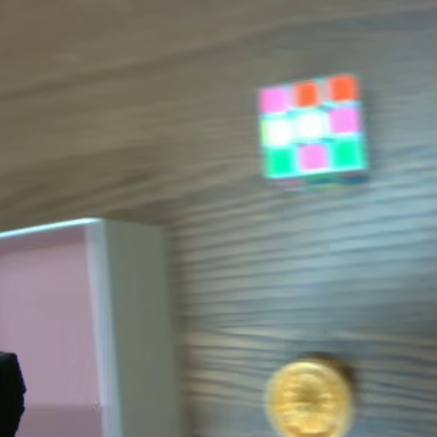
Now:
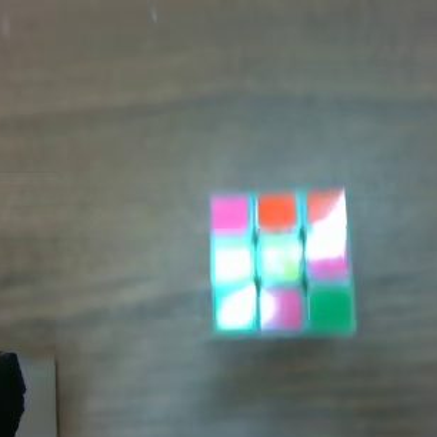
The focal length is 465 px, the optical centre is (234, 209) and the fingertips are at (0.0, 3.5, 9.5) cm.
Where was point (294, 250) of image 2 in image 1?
[320, 118]
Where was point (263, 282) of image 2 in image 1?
[298, 142]
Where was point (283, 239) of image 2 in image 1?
[312, 112]
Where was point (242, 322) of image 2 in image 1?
[285, 170]
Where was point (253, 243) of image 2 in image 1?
[291, 118]
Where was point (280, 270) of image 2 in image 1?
[310, 133]
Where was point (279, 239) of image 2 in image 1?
[309, 112]
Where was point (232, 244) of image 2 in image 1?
[276, 120]
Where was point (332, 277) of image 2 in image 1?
[346, 133]
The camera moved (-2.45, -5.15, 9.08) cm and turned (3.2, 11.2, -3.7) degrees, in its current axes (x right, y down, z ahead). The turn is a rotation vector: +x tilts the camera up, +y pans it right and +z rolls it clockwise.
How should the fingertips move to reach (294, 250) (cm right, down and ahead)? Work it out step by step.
Match in image 1: (320, 118)
Lens distortion: small
Corrected for the turn = (320, 118) rotated by (-3.2, -11.2, 3.7) degrees = (233, 149)
Disparity in y = 149 - 250 = -101 px
Pixels from centre = 149 - 209 = -60 px
Depth = (focal length * move down - pixels from centre * move ahead) / disparity = (465 * (-5.15) - (-60) * 9.08) / (-101) = (-2394.75 - (-544.8)) / (-101) = -1849.95 / (-101) = 18.3 cm
Right of the camera = (x - centre x) * depth / focal length = (294 - 234) * 18.3 / 465 = 2.4 cm
Down from the camera = (y - centre y) * depth / focal length = (250 - 209) * 18.3 / 465 = 1.6 cm
From the fingertips = (right, down, depth) - fingertips = (2.4, 1.6, 18.3) - (0.0, 3.5, 9.5) = (2.4, -1.9, 8.8) cm
If I closed now, would that point be between the fingertips? no
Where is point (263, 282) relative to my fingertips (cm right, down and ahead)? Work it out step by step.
Match in image 1: (298, 142)
Lens distortion: small
Corrected for the turn = (298, 142) rotated by (-3.2, -11.2, 3.7) degrees = (210, 170)
Disparity in y = 170 - 282 = -112 px
Pixels from centre = 170 - 209 = -39 px
Depth = (focal length * move down - pixels from centre * move ahead) / disparity = (465 * (-5.15) - (-39) * 9.08) / (-112) = (-2394.75 - (-354.12)) / (-112) = -2040.63 / (-112) = 18.2 cm
Right of the camera = (x - centre x) * depth / focal length = (263 - 234) * 18.2 / 465 = 1.1 cm
Down from the camera = (y - centre y) * depth / focal length = (282 - 209) * 18.2 / 465 = 2.9 cm
From the fingertips = (right, down, depth) - fingertips = (1.1, 2.9, 18.2) - (0.0, 3.5, 9.5) = (1.1, -0.6, 8.7) cm
If I closed now, would that point be between the fingertips? no
